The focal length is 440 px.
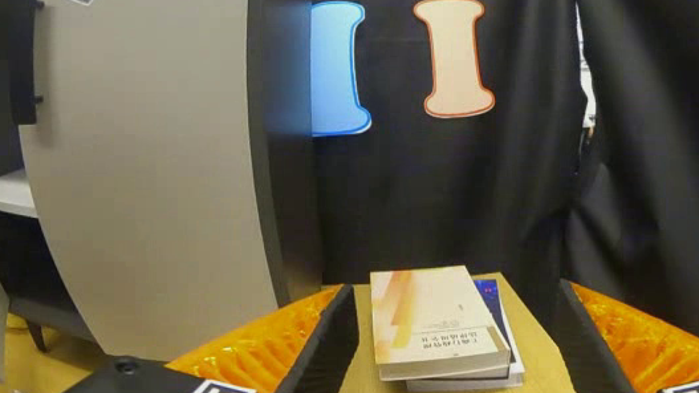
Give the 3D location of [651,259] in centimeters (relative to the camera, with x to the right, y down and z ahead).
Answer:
(58.9, 18.0, 69.1)

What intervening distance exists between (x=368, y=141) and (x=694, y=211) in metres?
0.656

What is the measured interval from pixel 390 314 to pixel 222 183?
355 mm

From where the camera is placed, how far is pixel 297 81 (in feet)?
1.730

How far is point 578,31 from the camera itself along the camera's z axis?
81.3cm

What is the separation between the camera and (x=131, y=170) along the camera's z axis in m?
0.356

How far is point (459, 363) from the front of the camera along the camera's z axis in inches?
19.70

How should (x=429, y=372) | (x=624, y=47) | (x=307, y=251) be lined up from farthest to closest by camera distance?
(x=624, y=47) > (x=307, y=251) > (x=429, y=372)

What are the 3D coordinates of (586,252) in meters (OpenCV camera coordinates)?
(0.549, 0.178, 0.890)

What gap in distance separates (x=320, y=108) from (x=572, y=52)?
1.986 ft

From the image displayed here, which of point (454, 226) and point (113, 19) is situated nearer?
point (113, 19)

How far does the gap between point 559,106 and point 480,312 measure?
1.920 ft

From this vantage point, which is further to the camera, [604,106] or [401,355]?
[604,106]

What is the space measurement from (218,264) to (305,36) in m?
0.384

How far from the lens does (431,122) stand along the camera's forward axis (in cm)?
84.6

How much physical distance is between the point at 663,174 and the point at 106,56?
883 millimetres

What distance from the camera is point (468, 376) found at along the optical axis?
524 millimetres

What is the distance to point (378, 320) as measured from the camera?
592mm

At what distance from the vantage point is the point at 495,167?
898 mm

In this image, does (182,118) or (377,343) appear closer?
(182,118)

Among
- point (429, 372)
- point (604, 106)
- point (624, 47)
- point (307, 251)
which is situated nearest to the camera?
point (429, 372)

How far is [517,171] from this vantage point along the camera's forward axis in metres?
0.893

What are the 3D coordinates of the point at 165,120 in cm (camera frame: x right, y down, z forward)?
(-16.5, -6.5, 34.2)
